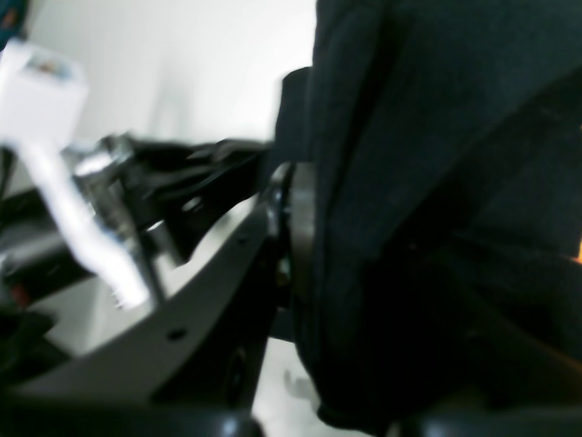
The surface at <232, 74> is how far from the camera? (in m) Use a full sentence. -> From where the picture was taken, the surface at <232, 74> is about 0.278 m away.
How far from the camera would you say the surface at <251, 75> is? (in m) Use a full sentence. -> Relative to the camera, the surface at <251, 75> sits at a depth of 0.267 m.
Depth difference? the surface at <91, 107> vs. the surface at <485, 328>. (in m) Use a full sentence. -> The surface at <91, 107> is more remote from the camera than the surface at <485, 328> by 0.329 m.
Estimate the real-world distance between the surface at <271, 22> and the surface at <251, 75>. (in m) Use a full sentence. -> The distance from the surface at <271, 22> to the surface at <251, 75> is 0.043 m.
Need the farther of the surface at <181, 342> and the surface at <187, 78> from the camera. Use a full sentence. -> From the camera's viewpoint, the farther of the surface at <181, 342> and the surface at <187, 78> is the surface at <187, 78>.
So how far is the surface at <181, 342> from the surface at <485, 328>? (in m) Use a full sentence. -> The actual distance between the surface at <181, 342> and the surface at <485, 328> is close to 0.052 m.
